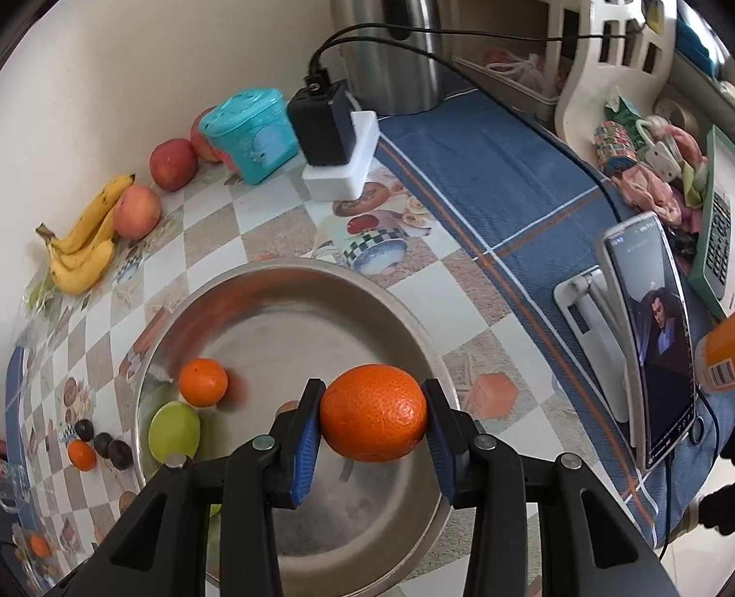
Operator: Please determine whether the orange at (374, 419) is closer to the camera than the point at (382, 94). Write 1 for yes and 0 for no.
Robot: 1
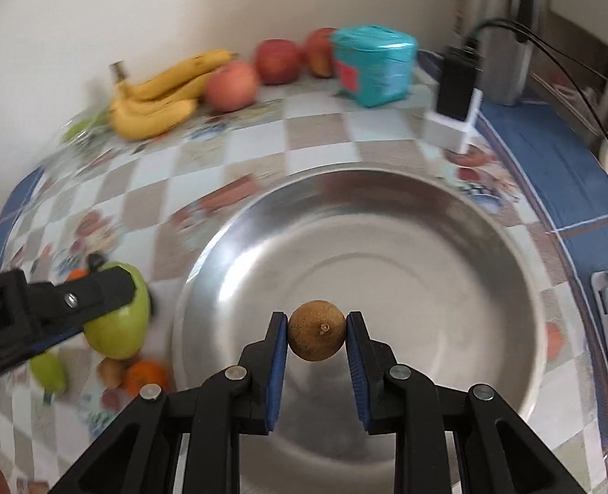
Operator: Please determine whether the point at (176, 112) is closer to the camera than the black adapter at (456, 88). Write 1 for yes and 0 for no.
Robot: 0
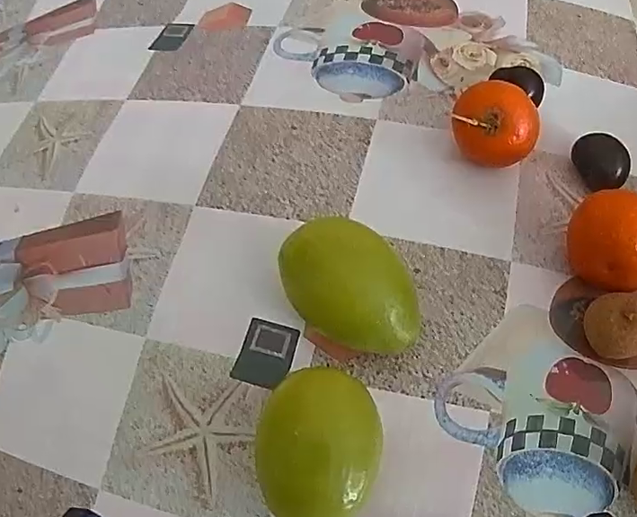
Operator: Please determine whether the checked tablecloth at (181, 150) is closer to the camera than the point at (405, 272). Write 1 for yes and 0 for no.
Robot: 0
